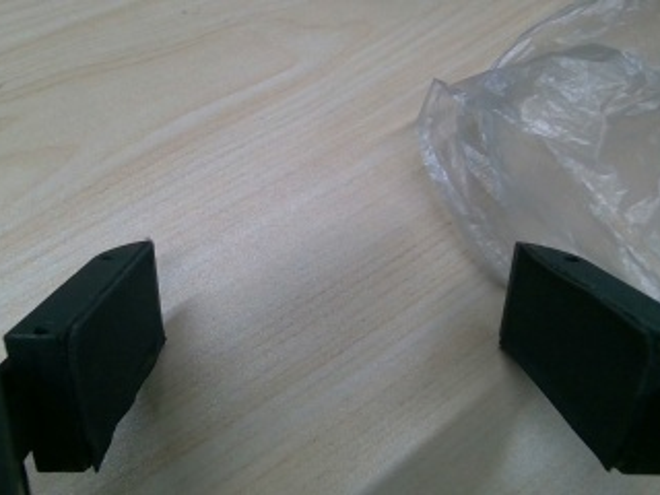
Q1. So how far away from us is the surface at (244, 91) in this picture?
A1. ~13.8 centimetres

Q2. How far into the scene is the surface at (590, 275), counting from the camera?
A2. ~8.3 centimetres

Q3. Camera-to-surface at (419, 248) range?
A3. ~11.6 centimetres

Q4. Is the surface at (201, 345) more distant from the camera than 18 centimetres? Reply YES or NO.
A4. NO

Q5. In this picture, how far from the camera is the surface at (87, 71)?
A5. ~13.8 centimetres

Q6. In the actual world, the surface at (590, 275) is how far from the surface at (201, 345)?
A6. ~8.1 centimetres

Q7. distance from camera to the surface at (353, 153)?
A7. ~12.9 centimetres

Q8. What's the depth of the surface at (331, 124) in this frame?
A8. ~13.4 centimetres

